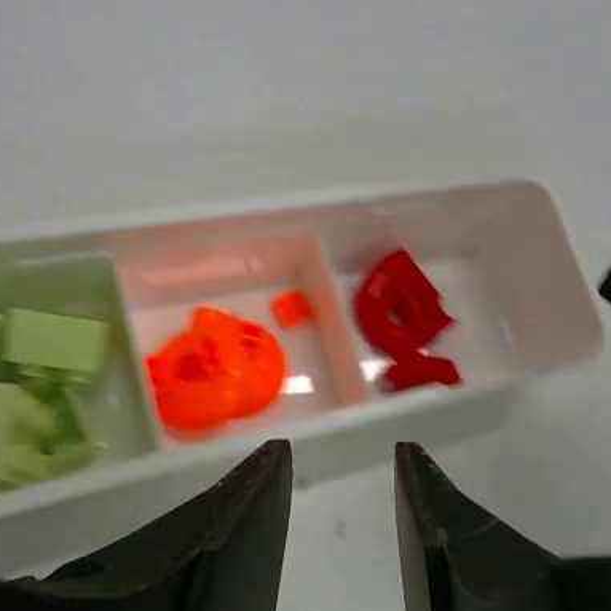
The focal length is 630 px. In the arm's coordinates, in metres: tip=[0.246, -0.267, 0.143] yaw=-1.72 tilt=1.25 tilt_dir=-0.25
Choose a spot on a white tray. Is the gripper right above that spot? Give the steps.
White tray: pixel (563, 300)
Where the gripper would land: (267, 526)
Gap right in the image ≈ 0.134 m
Gap up in the image ≈ 0.109 m
Image right, in the arm's axes = (cos(yaw), sin(yaw)) = (cos(-1.72), sin(-1.72)) = (-0.149, -0.989)
Image up, in the arm's axes = (-sin(yaw), cos(yaw)) = (0.989, -0.149)
Move = gap right × image right + gap up × image up = 0.134 × (-0.149, -0.989) + 0.109 × (0.989, -0.149) = (0.088, -0.149) m
Goal = tip + move = (0.246, -0.267) + (0.088, -0.149) = (0.334, -0.416) m
Distance to move = √(0.088² + (-0.149)²) = 0.173 m
Lined up (within 0.02 m)? 0.173 ≥ 0.02, so no
